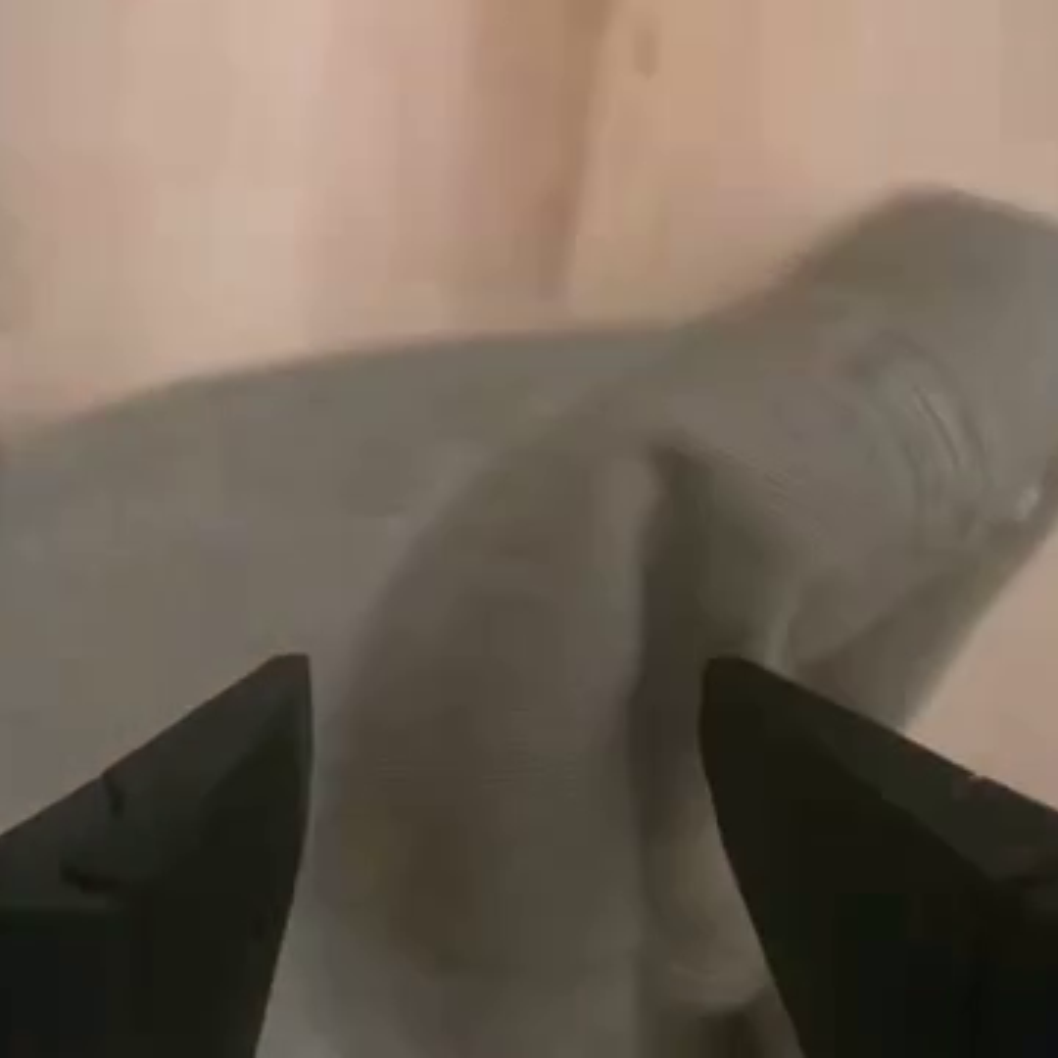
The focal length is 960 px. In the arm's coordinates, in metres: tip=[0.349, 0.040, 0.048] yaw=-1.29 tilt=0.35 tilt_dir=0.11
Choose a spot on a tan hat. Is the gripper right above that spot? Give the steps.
Tan hat: pixel (671, 589)
Spot straight below the gripper: (484, 650)
Error right in the image ~ 0.025 m
Error up in the image ~ 0.011 m
Image right, in the arm's axes = (cos(yaw), sin(yaw)) = (cos(-1.29), sin(-1.29)) = (0.277, -0.961)
Image up, in the arm's axes = (-sin(yaw), cos(yaw)) = (0.961, 0.277)
Move = error right * image right + error up * image up = 0.025 * (0.277, -0.961) + 0.011 * (0.961, 0.277) = (0.017, -0.021) m
Target = tip + move = (0.349, 0.040) + (0.017, -0.021) = (0.366, 0.019) m
Distance to move = sqrt(0.017**2 + (-0.021)**2) = 0.027 m
Lined up (within 0.02 m)? 0.027 >= 0.02, so no
